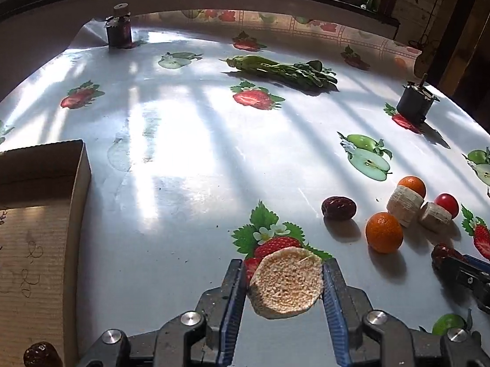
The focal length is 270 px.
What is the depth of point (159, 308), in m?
0.156
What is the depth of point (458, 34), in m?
1.016
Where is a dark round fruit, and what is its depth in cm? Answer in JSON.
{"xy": [334, 207], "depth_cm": 22.9}
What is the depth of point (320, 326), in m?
0.172
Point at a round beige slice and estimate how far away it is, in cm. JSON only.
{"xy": [285, 283], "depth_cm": 10.8}
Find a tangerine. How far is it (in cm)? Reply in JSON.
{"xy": [384, 231], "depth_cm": 21.3}
